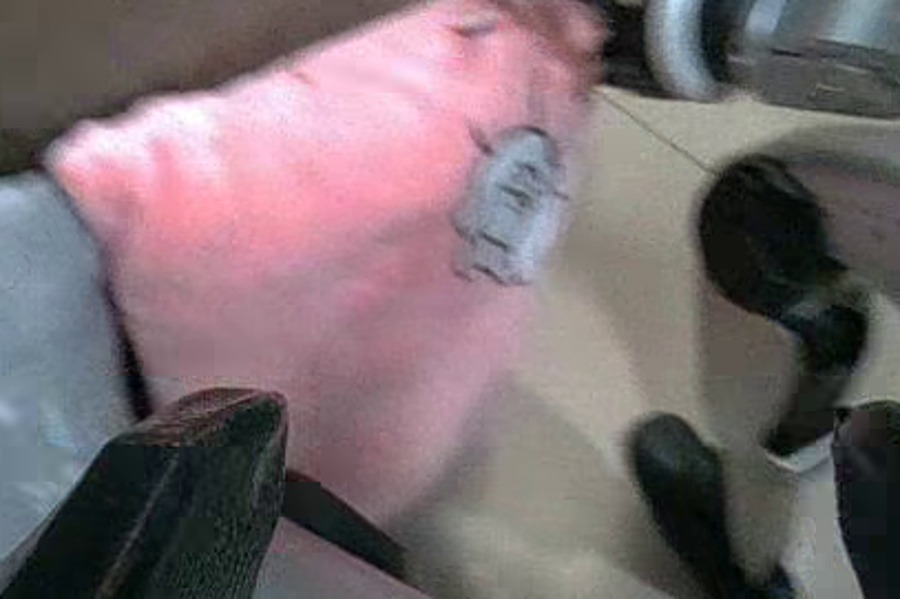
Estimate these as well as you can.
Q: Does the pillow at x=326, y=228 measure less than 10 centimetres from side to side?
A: no
